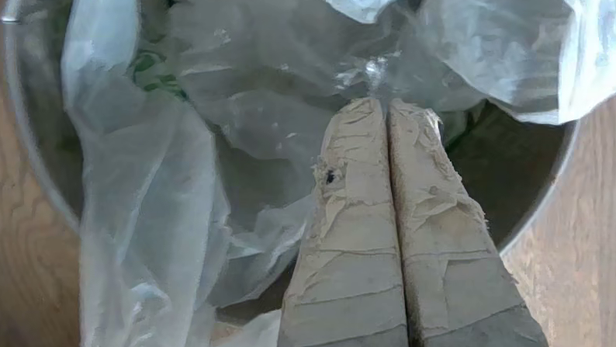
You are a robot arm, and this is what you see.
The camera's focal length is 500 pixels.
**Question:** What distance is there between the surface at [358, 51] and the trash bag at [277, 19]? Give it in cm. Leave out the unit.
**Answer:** 4.8

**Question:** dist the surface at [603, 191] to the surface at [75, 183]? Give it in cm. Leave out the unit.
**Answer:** 55.2

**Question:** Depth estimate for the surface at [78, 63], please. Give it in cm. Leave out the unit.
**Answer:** 20.2

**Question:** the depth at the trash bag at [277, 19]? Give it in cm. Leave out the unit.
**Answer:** 23.4

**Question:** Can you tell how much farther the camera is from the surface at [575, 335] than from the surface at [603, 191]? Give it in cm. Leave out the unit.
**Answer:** 8.2

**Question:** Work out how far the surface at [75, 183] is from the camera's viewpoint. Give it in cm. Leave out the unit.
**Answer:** 19.2

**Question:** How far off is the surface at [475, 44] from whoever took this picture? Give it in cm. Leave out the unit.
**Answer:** 18.0

